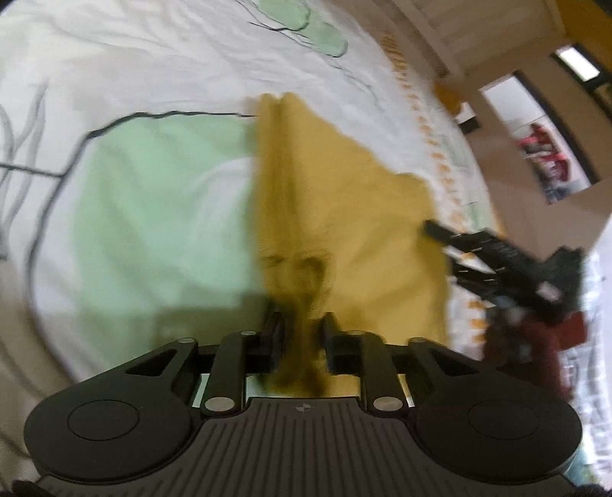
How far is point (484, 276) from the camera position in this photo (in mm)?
254

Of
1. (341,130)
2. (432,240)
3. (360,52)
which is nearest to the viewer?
(432,240)

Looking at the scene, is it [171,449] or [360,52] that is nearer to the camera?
[171,449]

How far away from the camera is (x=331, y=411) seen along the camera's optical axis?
6.1 centimetres

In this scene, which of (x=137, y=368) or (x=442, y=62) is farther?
(x=442, y=62)

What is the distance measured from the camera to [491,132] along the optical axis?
3.147ft

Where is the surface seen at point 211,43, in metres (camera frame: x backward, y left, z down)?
(-0.196, 0.083, -0.195)

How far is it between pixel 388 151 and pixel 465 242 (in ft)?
0.62

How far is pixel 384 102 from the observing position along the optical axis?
44.4 cm

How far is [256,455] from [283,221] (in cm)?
12.6

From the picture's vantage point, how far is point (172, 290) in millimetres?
114

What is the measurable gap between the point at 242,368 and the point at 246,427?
2.5cm

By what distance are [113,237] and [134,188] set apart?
2.8cm

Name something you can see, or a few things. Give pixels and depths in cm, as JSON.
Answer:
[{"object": "white bedsheet", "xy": [153, 57], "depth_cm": 14.3}, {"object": "small mustard-yellow knitted garment", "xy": [337, 199], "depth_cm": 18.3}]

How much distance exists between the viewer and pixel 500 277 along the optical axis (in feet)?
0.73

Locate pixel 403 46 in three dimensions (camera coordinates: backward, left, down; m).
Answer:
(-0.941, -0.443, -0.922)

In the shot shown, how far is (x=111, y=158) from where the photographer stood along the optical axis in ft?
0.35

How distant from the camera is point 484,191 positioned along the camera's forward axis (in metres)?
0.77
